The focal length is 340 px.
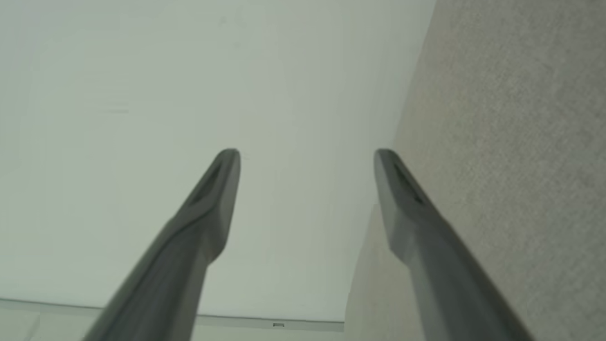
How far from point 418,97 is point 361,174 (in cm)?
42.3

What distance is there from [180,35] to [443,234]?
0.630 m

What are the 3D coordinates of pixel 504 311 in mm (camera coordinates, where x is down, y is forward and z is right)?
(26, 63, 37)

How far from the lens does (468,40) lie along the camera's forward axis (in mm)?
265

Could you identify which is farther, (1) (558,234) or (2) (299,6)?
(2) (299,6)

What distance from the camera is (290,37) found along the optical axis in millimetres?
585

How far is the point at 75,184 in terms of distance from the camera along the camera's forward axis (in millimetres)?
839

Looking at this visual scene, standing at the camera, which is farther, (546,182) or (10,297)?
(10,297)

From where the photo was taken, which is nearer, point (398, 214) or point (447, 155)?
point (398, 214)

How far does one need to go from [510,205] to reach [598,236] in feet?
0.192

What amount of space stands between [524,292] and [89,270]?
121.1cm

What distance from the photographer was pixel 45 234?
96.8 cm

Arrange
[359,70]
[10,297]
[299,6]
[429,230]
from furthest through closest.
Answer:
[10,297]
[359,70]
[299,6]
[429,230]

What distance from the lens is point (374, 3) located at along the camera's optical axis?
0.543 meters

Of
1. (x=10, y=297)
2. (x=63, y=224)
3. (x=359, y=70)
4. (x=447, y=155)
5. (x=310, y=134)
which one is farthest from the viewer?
(x=10, y=297)

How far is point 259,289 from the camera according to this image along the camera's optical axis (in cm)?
110.8

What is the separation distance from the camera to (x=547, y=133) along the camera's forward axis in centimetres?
17.8

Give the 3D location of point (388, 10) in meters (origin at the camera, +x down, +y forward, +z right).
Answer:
(-0.272, 0.548, 0.145)

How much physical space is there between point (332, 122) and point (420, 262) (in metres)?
0.634

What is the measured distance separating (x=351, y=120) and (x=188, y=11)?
0.368 m

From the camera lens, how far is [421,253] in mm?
77

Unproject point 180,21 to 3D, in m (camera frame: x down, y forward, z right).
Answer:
(-0.264, 0.576, -0.217)

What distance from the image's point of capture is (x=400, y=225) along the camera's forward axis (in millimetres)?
84
